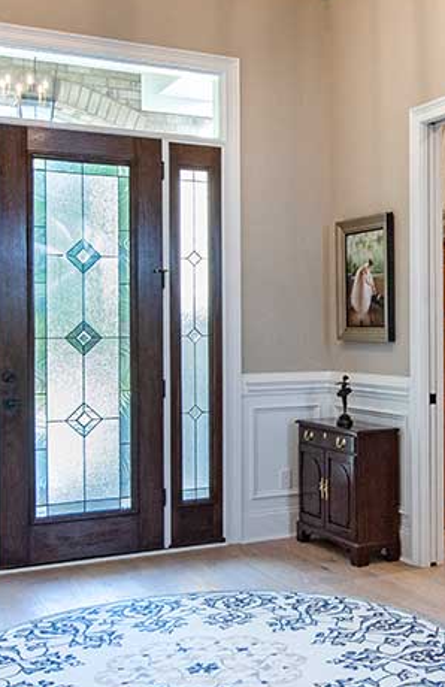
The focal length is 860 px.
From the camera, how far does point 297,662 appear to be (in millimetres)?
3485

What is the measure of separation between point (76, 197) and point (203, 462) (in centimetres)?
178

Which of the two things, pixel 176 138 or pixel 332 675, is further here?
pixel 176 138

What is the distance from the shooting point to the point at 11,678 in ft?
11.1

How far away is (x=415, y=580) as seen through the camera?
459 cm

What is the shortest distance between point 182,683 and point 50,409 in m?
2.02

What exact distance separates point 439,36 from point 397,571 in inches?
116

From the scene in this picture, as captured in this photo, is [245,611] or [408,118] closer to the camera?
[245,611]

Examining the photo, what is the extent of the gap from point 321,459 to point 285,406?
20.7 inches

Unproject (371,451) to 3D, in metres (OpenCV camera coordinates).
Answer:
(0.84, 0.61, 4.86)

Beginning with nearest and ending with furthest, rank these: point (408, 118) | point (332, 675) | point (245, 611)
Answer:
point (332, 675) < point (245, 611) < point (408, 118)

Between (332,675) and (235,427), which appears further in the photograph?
(235,427)

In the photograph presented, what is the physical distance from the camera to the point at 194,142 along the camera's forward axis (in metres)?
5.23

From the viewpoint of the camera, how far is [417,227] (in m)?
4.84

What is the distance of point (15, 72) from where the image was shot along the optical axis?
483cm

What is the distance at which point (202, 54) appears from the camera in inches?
206

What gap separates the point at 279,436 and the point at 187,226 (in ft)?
4.84

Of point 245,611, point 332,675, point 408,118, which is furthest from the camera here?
point 408,118

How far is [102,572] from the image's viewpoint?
15.8 ft

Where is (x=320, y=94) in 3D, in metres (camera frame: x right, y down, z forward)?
(0.65, -1.66, 5.64)

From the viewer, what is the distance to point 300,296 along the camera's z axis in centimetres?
561

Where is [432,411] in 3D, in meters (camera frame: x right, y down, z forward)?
(1.19, 0.38, 4.84)

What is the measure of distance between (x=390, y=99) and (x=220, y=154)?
109 cm
